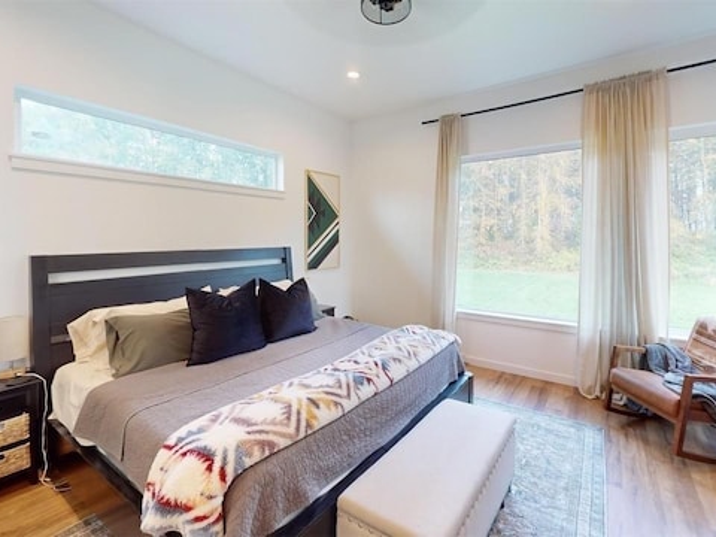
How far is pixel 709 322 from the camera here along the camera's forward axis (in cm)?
258

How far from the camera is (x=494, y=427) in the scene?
5.88ft

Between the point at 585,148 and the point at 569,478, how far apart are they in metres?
2.66

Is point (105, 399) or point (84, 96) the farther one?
point (84, 96)

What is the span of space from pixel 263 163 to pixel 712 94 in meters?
3.95

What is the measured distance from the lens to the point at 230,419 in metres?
1.49

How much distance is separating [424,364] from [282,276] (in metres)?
2.15

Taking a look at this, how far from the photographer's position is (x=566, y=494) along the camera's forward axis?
1.94 meters

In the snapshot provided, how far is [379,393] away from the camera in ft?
6.09

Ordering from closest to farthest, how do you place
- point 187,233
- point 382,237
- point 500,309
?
point 187,233
point 500,309
point 382,237

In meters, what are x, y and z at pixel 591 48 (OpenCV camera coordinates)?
(1.94, -1.81, 2.87)

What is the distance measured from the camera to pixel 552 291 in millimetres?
3541

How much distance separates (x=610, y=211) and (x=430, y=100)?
7.32 ft

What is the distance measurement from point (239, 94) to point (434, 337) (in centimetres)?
286

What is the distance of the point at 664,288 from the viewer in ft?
9.20

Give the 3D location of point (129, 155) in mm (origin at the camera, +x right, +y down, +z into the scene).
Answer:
(-1695, -845, 2967)

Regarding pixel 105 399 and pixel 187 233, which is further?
pixel 187 233

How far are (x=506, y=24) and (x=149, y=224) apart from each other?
307 cm

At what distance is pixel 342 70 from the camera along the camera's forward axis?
347 cm

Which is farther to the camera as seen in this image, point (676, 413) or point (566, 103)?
point (566, 103)

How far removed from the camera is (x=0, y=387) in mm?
2214

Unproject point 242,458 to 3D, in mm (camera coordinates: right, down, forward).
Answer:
(-387, 654, 1315)

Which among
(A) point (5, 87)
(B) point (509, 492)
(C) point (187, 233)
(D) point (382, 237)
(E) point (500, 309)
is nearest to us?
(B) point (509, 492)
